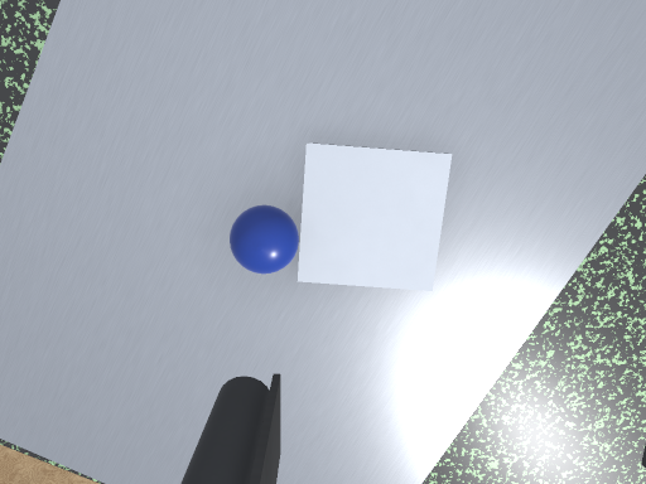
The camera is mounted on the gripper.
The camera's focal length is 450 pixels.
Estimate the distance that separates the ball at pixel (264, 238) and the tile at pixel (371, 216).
approx. 6.8 centimetres
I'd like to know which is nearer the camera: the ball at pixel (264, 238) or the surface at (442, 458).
the ball at pixel (264, 238)
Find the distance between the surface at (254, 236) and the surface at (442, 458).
approx. 21.5 centimetres
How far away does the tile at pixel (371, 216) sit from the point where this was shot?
approx. 26.8 centimetres
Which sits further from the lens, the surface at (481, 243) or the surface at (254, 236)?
the surface at (481, 243)
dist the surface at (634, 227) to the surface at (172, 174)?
approx. 28.6 centimetres
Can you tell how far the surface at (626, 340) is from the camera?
approx. 29.7 centimetres
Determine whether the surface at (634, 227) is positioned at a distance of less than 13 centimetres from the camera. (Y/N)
N
